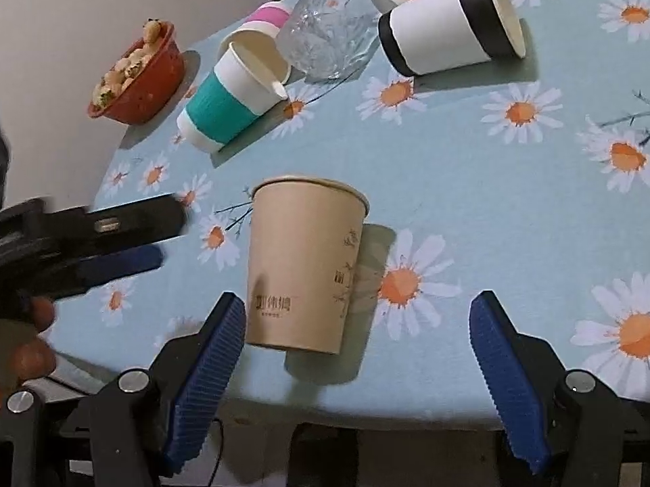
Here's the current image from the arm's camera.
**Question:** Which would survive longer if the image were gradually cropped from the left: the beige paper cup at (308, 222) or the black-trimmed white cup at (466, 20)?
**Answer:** the black-trimmed white cup

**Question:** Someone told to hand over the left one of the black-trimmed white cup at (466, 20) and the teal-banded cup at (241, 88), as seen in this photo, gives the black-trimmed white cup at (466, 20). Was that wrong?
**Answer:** yes

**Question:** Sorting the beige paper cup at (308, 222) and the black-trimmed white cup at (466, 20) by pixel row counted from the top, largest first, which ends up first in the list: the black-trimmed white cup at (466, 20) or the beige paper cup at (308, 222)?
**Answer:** the beige paper cup

